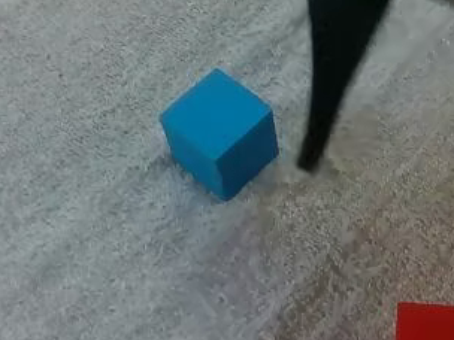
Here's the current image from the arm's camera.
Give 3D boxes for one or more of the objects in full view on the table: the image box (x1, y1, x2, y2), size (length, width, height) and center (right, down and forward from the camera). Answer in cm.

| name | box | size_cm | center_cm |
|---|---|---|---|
| blue cube | [160, 69, 278, 200] | [4.2, 4.1, 4.3] | [-0.2, -1.3, 44.3] |

